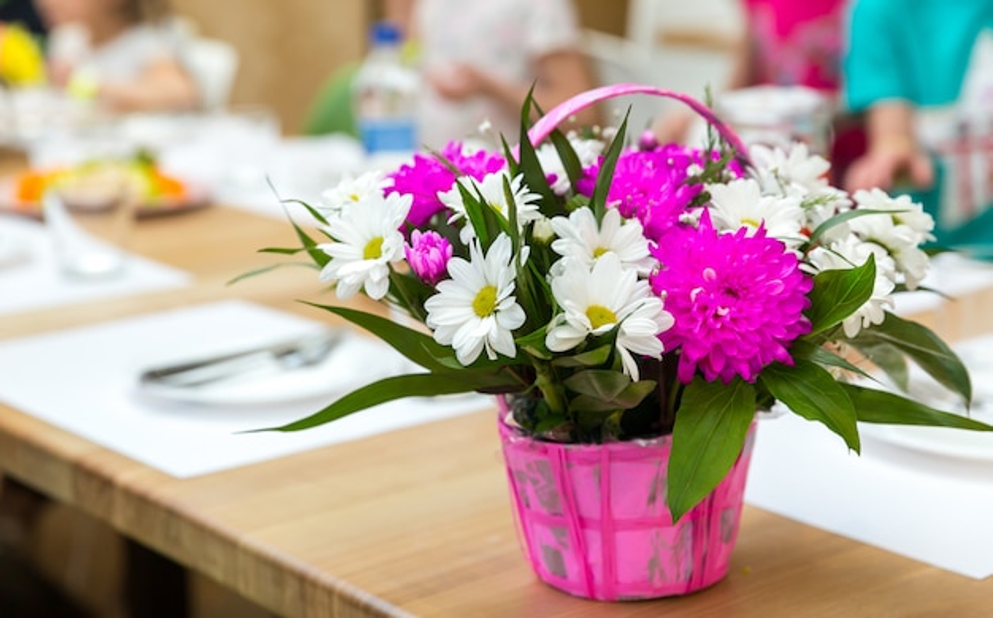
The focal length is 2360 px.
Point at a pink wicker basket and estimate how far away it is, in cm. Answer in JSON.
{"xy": [617, 518], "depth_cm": 152.5}
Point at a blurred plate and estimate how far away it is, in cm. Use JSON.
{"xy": [297, 381], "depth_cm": 196.1}
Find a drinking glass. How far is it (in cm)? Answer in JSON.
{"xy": [92, 222], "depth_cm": 244.3}
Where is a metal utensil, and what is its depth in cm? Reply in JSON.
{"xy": [245, 362], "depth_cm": 198.8}
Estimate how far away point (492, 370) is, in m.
1.489
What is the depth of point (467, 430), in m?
1.847
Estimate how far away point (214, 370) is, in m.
1.973
